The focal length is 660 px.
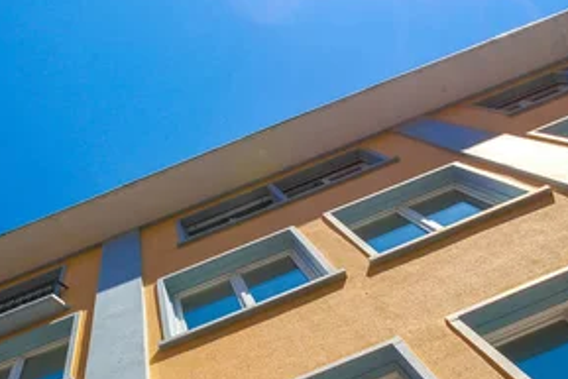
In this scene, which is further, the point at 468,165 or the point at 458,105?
the point at 458,105

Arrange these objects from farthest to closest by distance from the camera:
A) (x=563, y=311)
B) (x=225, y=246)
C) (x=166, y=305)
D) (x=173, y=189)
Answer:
(x=173, y=189) → (x=225, y=246) → (x=166, y=305) → (x=563, y=311)

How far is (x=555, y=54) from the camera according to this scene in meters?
14.1

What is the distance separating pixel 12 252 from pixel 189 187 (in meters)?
3.57

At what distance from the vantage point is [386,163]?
10688mm

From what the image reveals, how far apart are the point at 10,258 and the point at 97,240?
1692 millimetres

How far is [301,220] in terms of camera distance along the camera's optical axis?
31.1 ft

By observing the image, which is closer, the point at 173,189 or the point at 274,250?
the point at 274,250

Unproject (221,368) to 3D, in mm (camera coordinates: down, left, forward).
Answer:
(1694, 598, 6066)

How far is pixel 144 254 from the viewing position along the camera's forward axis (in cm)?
1072

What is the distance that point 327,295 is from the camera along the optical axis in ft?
22.1

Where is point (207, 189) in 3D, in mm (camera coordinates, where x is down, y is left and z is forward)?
(15, 1502, 12720)

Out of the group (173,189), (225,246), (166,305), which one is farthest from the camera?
(173,189)

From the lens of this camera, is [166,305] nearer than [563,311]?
No

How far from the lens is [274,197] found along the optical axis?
40.5ft

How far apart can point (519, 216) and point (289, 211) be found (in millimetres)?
3886

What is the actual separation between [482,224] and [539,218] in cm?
54

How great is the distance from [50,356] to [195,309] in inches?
86.4

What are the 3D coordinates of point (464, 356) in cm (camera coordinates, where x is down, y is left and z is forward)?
(127, -136, 502)

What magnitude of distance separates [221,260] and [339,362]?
3914 millimetres

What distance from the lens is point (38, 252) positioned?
1210cm

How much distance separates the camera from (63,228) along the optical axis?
12021 millimetres

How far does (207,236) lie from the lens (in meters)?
10.1
